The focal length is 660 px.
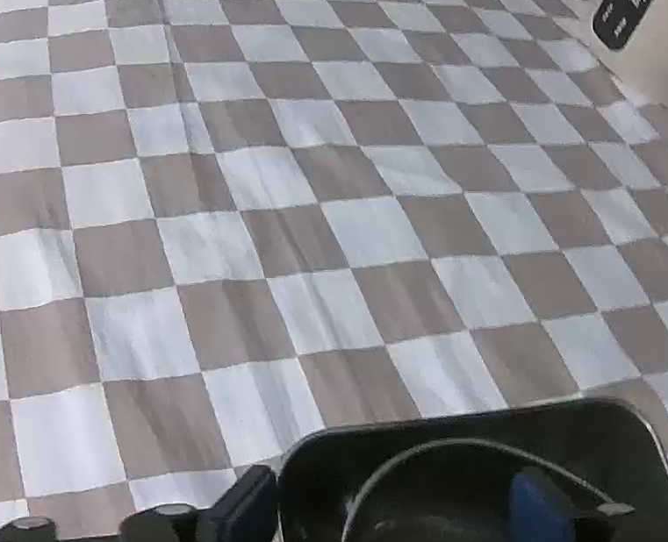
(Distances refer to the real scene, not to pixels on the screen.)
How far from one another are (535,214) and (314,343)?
0.459 ft

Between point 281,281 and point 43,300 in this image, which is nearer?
point 43,300

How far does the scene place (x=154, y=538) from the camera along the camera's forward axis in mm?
82

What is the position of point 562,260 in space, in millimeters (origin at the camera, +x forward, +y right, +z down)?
(298, 108, -6)

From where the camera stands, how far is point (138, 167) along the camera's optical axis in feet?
0.936

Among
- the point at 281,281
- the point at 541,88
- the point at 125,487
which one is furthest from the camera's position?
the point at 541,88

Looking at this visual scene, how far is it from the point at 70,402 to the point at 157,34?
23.0cm

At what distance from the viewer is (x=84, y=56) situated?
1.082 ft

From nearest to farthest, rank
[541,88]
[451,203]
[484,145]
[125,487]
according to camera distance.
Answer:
[125,487]
[451,203]
[484,145]
[541,88]

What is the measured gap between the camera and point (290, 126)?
1.053 ft

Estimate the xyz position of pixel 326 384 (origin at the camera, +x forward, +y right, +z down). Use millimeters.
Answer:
(235, -3, 41)

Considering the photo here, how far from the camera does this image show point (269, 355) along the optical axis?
0.238 metres

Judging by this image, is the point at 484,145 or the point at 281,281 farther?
the point at 484,145

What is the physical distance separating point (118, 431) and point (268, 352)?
0.063m

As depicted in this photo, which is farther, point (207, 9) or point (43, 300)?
point (207, 9)

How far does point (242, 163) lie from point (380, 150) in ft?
0.230

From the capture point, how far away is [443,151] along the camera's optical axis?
33.1 cm

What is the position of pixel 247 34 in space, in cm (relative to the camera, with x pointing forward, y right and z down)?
(36.7, -5.3, -14.0)

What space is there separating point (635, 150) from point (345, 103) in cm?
18.7

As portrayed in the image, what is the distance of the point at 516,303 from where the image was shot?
275 mm

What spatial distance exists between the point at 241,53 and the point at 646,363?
10.47 inches

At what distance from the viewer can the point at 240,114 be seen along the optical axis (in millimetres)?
319

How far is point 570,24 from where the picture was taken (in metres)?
0.474
